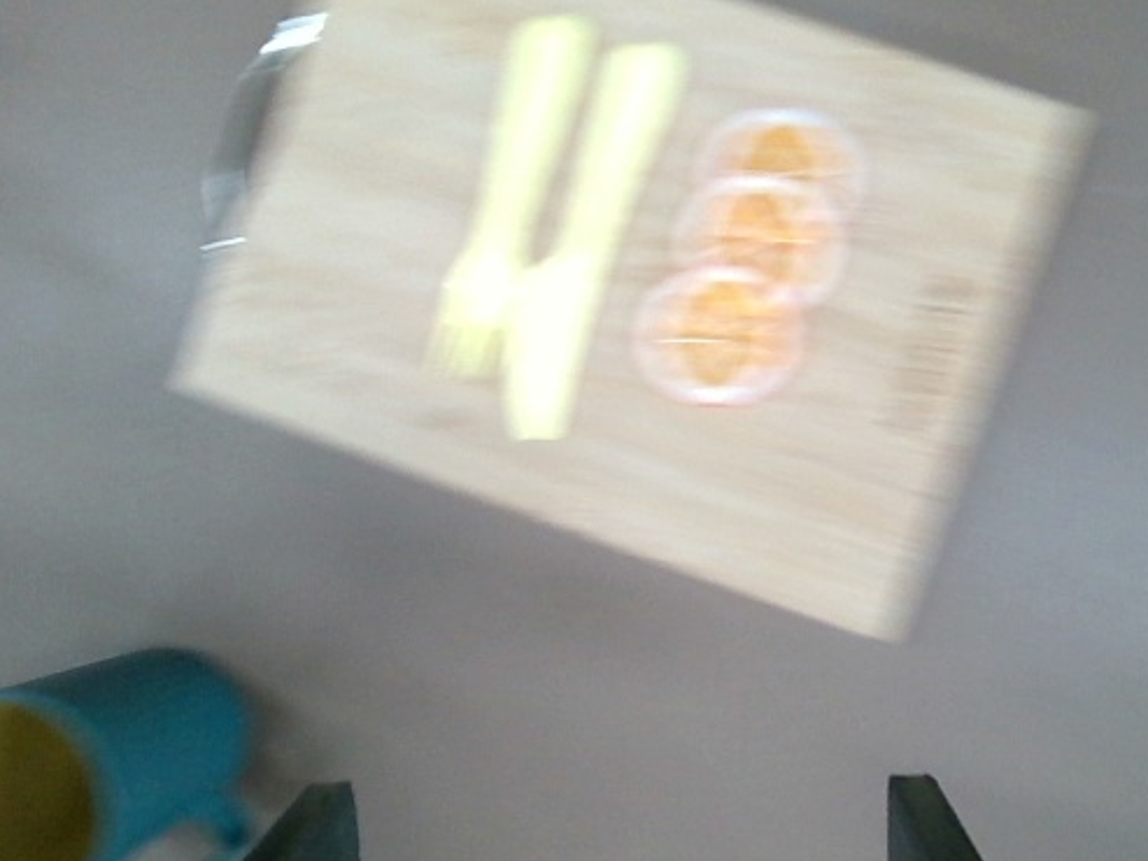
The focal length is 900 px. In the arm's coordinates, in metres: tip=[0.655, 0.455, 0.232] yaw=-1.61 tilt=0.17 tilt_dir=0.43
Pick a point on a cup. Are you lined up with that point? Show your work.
Cup: pixel (64, 771)
Where the gripper would land: (696, 620)
Gap right in the picture ~ -0.249 m
Gap up in the picture ~ -0.051 m
Picture right, in the arm's axes = (cos(yaw), sin(yaw)) = (cos(-1.61), sin(-1.61)) = (-0.039, -0.999)
Picture up, in the arm's axes = (-sin(yaw), cos(yaw)) = (0.999, -0.039)
Move = gap right * picture right + gap up * picture up = -0.249 * (-0.039, -0.999) + (-0.051) * (0.999, -0.039) = (-0.041, 0.251) m
New position = tip + move = (0.655, 0.455) + (-0.041, 0.251) = (0.614, 0.706) m
Distance to move = sqrt((-0.041)**2 + 0.251**2) = 0.254 m
Lined up (within 0.02 m)? 0.254 >= 0.02, so no
